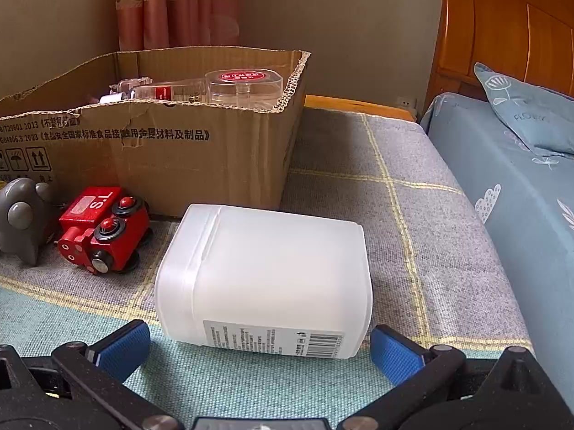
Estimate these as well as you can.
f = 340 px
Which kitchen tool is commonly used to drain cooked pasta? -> A colander
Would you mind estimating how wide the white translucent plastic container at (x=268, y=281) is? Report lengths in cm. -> 8.3
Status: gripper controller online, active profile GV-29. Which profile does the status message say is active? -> The active profile is GV-29.
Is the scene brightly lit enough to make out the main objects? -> Yes, the light is good enough to see the main objects clearly.
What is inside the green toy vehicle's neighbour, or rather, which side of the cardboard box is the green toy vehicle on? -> The toy vehicle is red, not green, and it sits in front of the cardboard box.
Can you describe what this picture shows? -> A gripper with blue pads reaches toward a pale plastic container on a checked cloth, with toys and an open cardboard box behind it and a bed to the right.
